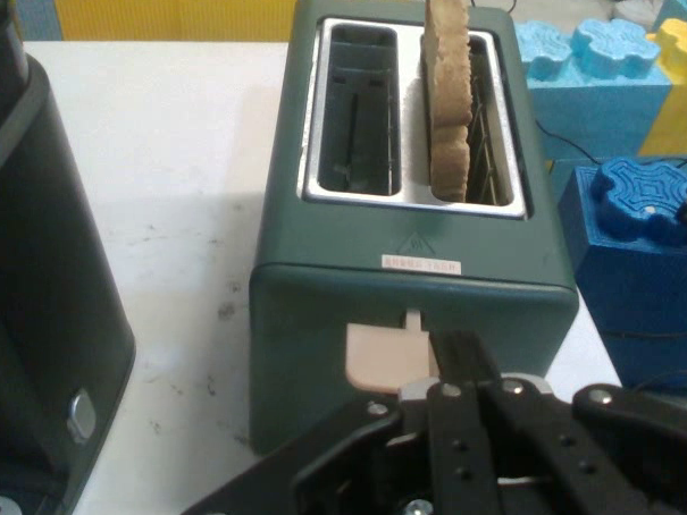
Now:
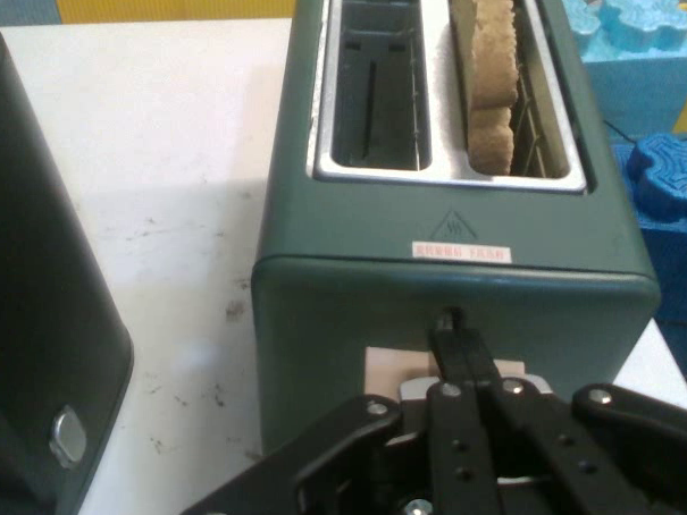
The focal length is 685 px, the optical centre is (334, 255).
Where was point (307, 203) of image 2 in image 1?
[296, 220]
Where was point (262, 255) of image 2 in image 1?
[259, 263]
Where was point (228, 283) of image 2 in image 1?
[221, 286]
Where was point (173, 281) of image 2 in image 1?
[170, 283]
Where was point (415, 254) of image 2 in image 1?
[383, 265]
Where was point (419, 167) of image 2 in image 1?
[391, 192]
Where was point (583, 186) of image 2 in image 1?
[523, 212]
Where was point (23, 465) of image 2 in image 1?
[45, 437]
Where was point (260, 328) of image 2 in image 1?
[255, 323]
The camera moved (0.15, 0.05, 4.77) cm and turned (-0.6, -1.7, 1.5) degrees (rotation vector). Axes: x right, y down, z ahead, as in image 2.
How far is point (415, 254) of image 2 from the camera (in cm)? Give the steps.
Match in image 1: (383, 265)
Lens distortion: small
Without the rotation = (383, 265) rotated by (0.6, 1.7, -1.5) degrees = (404, 256)
Disparity in x = 404 - 415 = -11 px
Pixels from centre = 404 - 334 = 70 px
Depth = (focal length * move right - pixels from centre * move ahead) / disparity = (685 * 0.15 - 70 * 4.77) / (-11) = (102.75 - 333.9) / (-11) = -231.15 / (-11) = 21.0 cm
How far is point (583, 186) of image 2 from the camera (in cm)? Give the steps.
Match in image 1: (523, 212)
Lens distortion: small
Without the rotation = (523, 212) rotated by (0.6, 1.7, -1.5) degrees = (544, 199)
Disparity in x = 544 - 583 = -39 px
Pixels from centre = 544 - 334 = 210 px
Depth = (focal length * move right - pixels from centre * move ahead) / disparity = (685 * 0.15 - 210 * 4.77) / (-39) = (102.75 - 1001.7) / (-39) = -898.95 / (-39) = 23.1 cm
